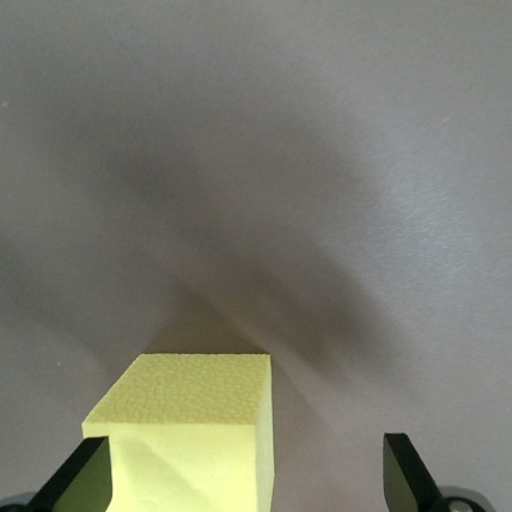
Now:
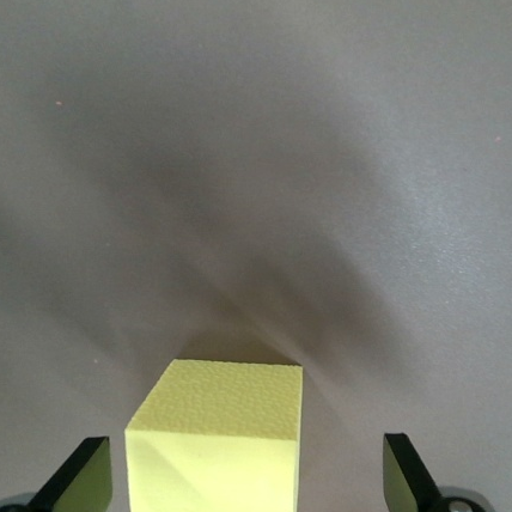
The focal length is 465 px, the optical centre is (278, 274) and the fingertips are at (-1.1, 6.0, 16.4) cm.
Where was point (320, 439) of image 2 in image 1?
[295, 433]
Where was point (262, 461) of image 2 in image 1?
[220, 447]
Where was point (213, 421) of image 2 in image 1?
[172, 410]
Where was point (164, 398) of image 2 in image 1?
[125, 391]
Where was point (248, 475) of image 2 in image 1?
[207, 463]
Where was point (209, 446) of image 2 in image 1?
[166, 435]
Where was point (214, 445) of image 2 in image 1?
[171, 434]
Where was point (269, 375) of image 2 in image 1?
[235, 364]
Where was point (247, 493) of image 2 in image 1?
[207, 482]
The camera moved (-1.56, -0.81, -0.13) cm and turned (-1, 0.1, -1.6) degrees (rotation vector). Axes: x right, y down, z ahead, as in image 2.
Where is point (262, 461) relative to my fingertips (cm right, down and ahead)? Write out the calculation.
Match in image 1: (220, 447)
Lens distortion: small
With the camera's turn undone = (220, 447) rotated by (1, -0.1, 1.6) degrees = (215, 436)
Disparity in x = 215 - 262 = -47 px
Pixels from centre = 215 - 278 = -63 px
Depth = (focal length * move right - pixels from centre * move ahead) / disparity = (465 * (-1.56) - (-63) * (-0.13)) / (-47) = (-725.4 - 8.19) / (-47) = -733.59 / (-47) = 15.6 cm
Right of the camera = (x - centre x) * depth / focal length = (262 - 278) * 15.6 / 465 = -0.5 cm
Down from the camera = (y - centre y) * depth / focal length = (461 - 274) * 15.6 / 465 = 6.3 cm
From the fingertips = (right, down, depth) - fingertips = (-0.5, 6.3, 15.6) - (-1.1, 6.0, 16.4) = (0.6, 0.3, -0.8) cm
Between the fingers? yes
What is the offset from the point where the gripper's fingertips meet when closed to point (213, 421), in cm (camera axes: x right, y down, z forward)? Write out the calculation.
Match in image 1: (172, 410)
Lens distortion: small
With the camera's turn undone = (172, 410) rotated by (1, -0.1, 1.6) degrees = (168, 398)
Disparity in x = 168 - 213 = -45 px
Pixels from centre = 168 - 278 = -110 px
Depth = (focal length * move right - pixels from centre * move ahead) / disparity = (465 * (-1.56) - (-110) * (-0.13)) / (-45) = (-725.4 - 14.3) / (-45) = -739.7 / (-45) = 16.4 cm
Right of the camera = (x - centre x) * depth / focal length = (213 - 278) * 16.4 / 465 = -2.3 cm
Down from the camera = (y - centre y) * depth / focal length = (421 - 274) * 16.4 / 465 = 5.2 cm
From the fingertips = (right, down, depth) - fingertips = (-2.3, 5.2, 16.4) - (-1.1, 6.0, 16.4) = (-1.2, -0.8, 0.0) cm
Between the fingers? yes
